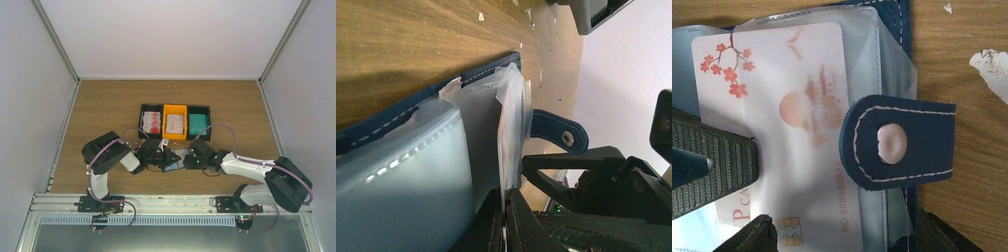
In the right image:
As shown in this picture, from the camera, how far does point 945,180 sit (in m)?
0.092

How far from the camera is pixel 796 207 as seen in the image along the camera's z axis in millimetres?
96

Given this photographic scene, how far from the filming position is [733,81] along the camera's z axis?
0.324 ft

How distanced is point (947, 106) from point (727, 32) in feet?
0.268

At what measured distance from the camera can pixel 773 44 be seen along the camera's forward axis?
9.5 cm

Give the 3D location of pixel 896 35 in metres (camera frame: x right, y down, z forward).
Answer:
(0.020, -0.031, 0.093)

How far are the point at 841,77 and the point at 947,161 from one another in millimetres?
43

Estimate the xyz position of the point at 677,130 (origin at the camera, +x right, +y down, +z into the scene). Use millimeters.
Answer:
(-53, 1, 86)

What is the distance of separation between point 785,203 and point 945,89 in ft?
0.229

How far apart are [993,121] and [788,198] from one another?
7.5 cm

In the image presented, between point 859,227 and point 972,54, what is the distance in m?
0.070

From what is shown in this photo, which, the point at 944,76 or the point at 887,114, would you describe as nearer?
the point at 887,114

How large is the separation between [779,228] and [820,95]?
0.168 ft

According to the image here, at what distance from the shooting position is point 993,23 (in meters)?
0.085

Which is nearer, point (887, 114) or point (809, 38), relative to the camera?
point (887, 114)

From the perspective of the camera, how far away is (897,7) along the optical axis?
0.093m

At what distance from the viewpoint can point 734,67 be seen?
0.098 metres

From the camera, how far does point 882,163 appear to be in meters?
0.064

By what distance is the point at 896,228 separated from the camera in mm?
93

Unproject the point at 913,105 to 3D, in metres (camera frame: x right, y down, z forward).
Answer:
(0.018, -0.005, 0.067)

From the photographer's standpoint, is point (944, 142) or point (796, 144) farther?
point (796, 144)
